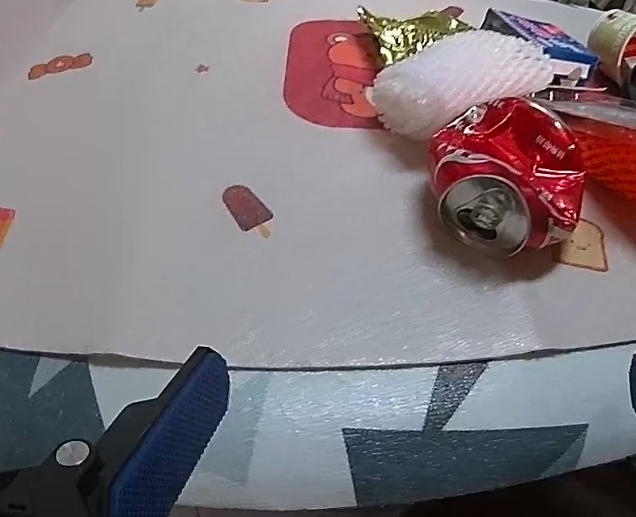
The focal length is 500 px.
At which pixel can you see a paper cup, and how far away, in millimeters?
(628, 40), 361 millimeters

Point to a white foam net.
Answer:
(462, 81)

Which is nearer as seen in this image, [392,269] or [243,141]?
[392,269]

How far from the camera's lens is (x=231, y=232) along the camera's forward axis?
0.903 ft

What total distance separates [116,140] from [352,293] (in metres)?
0.194

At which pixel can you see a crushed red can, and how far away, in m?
(506, 178), 0.234 m

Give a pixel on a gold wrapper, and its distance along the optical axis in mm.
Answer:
(405, 32), 387 mm

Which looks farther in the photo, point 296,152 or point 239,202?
point 296,152

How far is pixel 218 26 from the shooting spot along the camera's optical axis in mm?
427

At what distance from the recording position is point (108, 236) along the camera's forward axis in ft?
0.876

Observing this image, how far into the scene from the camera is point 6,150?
0.304 metres

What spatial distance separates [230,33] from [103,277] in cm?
27.2

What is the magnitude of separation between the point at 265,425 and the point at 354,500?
51 millimetres

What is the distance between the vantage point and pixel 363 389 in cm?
22.4

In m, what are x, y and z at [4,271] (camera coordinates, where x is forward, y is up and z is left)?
(0.246, -0.012, 0.182)

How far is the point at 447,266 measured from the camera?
0.875 ft

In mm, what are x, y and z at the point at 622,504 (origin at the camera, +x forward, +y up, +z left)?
(338, -227, -249)

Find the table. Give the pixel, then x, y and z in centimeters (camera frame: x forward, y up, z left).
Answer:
(122, 186), at (29.1, 4.1, 12.3)

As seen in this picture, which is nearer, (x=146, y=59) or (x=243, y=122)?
(x=243, y=122)

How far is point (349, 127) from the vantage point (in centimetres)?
34.0

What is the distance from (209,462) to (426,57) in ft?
0.906

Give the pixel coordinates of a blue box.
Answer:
[539, 40]

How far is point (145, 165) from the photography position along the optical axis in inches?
11.93
